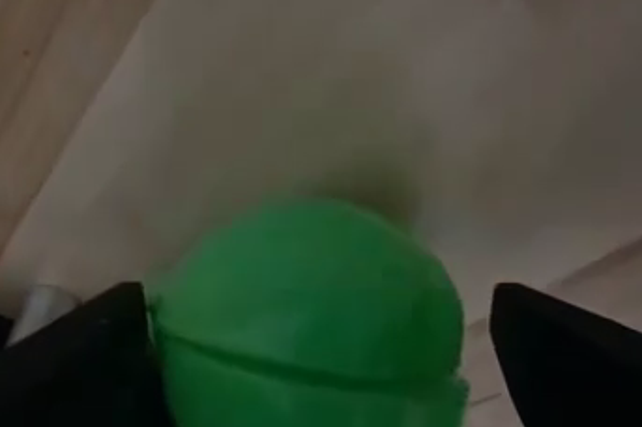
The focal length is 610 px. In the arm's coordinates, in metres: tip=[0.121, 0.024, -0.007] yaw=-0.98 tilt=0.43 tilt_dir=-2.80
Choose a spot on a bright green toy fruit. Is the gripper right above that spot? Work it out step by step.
Bright green toy fruit: pixel (307, 358)
Spot straight below the gripper: (321, 317)
Offset right in the picture ≈ -0.002 m
Offset up in the picture ≈ 0.021 m, after correcting for the viewing angle (in raw pixels, the point is below the landing spot)
Picture right, in the arm's axes = (cos(yaw), sin(yaw)) = (cos(-0.98), sin(-0.98)) = (0.557, -0.830)
Picture up, in the arm's axes = (-sin(yaw), cos(yaw)) = (0.830, 0.557)
Move = offset right × picture right + offset up × picture up = -0.002 × (0.557, -0.830) + 0.021 × (0.830, 0.557) = (0.016, 0.013) m
Target = tip + move = (0.121, 0.024) + (0.016, 0.013) = (0.137, 0.037) m
Distance to move = √(0.016² + 0.013²) = 0.021 m
Lined up (within 0.02 m)? 0.021 ≥ 0.02, so no
